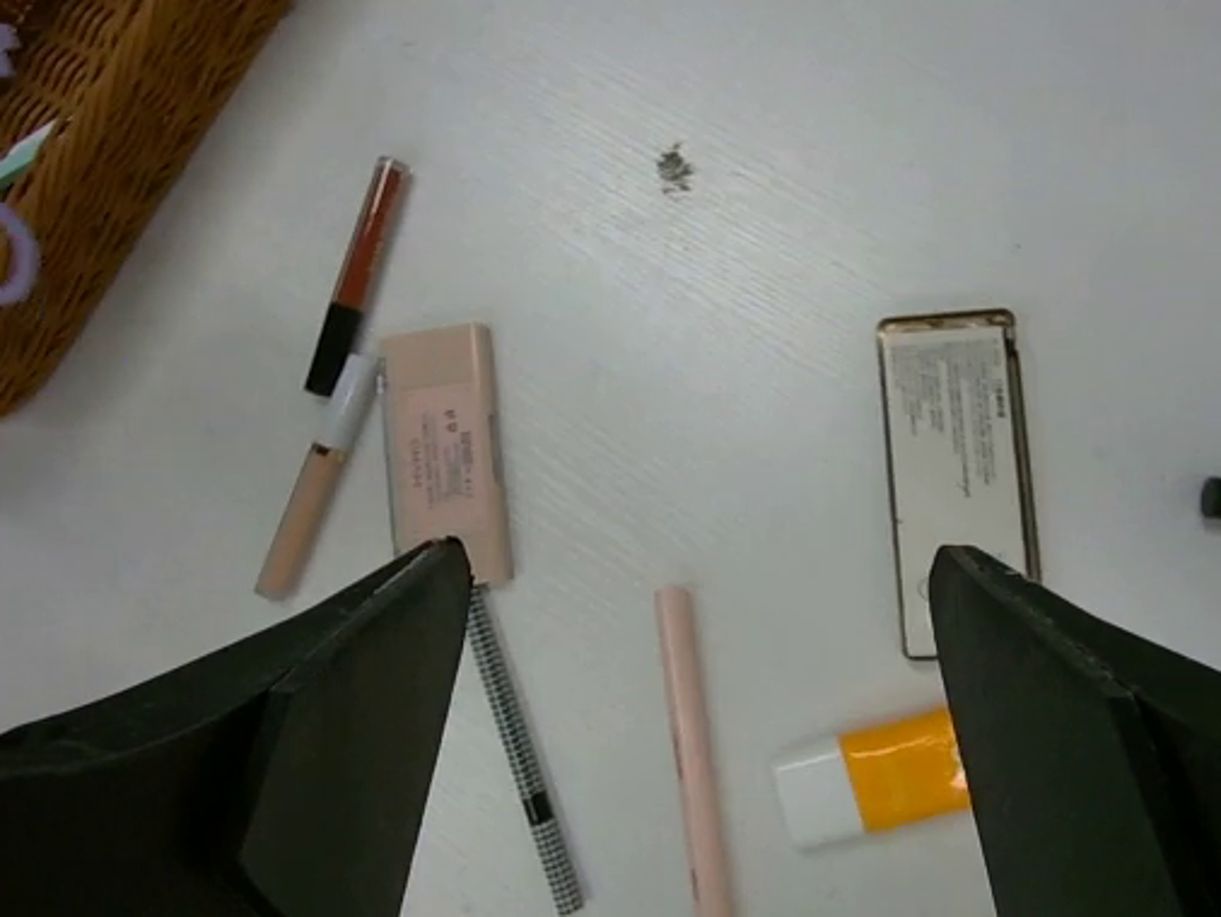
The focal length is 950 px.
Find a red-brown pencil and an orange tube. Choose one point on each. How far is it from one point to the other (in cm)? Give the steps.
Red-brown pencil: at (353, 266), depth: about 39.0 cm
Orange tube: at (884, 778), depth: about 33.3 cm
Difference across the image: about 28.1 cm
Depth difference = 39.0 - 33.3 = 5.7 cm
Distance = sqrt(difference across the image^2 + depth difference^2) = sqrt(28.1^2 + 5.7^2) = 28.7 cm
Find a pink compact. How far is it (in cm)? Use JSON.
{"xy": [442, 447], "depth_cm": 37.6}
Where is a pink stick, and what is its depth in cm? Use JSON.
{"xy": [696, 761], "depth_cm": 35.2}
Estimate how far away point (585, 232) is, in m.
0.39
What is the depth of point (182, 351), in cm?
40.4
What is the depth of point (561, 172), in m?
0.39
